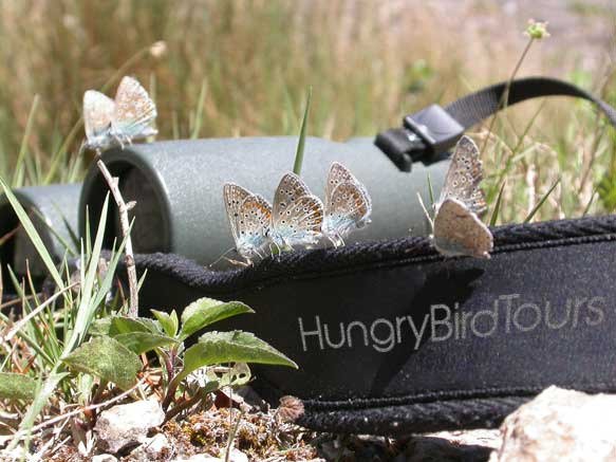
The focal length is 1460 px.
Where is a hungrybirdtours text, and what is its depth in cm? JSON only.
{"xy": [453, 324], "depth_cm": 40.9}
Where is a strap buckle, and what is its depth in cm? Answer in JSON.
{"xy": [421, 137], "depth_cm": 57.0}
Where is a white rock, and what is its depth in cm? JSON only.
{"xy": [128, 424], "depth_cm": 41.2}
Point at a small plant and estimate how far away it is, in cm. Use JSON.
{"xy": [194, 354], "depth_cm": 41.4}
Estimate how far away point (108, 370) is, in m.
0.410
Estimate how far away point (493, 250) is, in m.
0.408
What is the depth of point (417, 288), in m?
0.411
